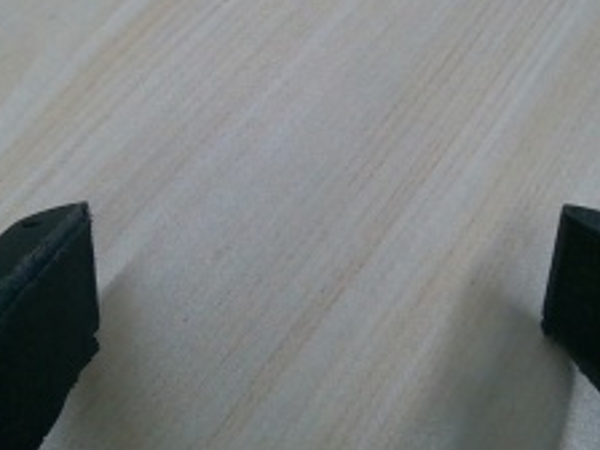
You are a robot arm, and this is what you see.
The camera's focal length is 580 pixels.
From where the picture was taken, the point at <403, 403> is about 3.9 inches away.
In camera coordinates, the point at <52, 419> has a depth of 2.9 inches.
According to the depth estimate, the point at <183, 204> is 4.5 inches from the camera.
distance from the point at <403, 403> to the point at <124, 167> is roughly 2.7 inches
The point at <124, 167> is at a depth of 4.6 inches.
